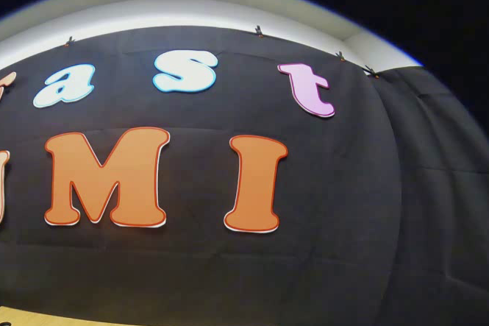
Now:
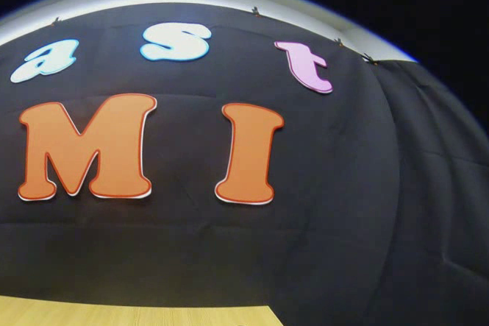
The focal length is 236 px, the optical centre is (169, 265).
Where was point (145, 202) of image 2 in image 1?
[161, 231]
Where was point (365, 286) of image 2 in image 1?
[369, 306]
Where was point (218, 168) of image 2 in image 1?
[227, 198]
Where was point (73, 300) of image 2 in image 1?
[92, 318]
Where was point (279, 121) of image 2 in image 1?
[283, 151]
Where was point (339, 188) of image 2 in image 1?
[342, 213]
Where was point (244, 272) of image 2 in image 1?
[252, 295]
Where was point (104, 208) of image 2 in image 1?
[123, 235]
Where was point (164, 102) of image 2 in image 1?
[176, 136]
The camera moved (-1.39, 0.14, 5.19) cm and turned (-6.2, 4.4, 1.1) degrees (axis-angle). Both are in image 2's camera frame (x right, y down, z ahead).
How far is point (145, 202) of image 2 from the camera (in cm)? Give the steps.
In image 1: (161, 231)
Lens distortion: too large to triangulate
Depth ≈ 52.8 cm
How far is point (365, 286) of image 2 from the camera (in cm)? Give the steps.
In image 1: (369, 306)
Lens distortion: too large to triangulate
Depth ≈ 52.3 cm
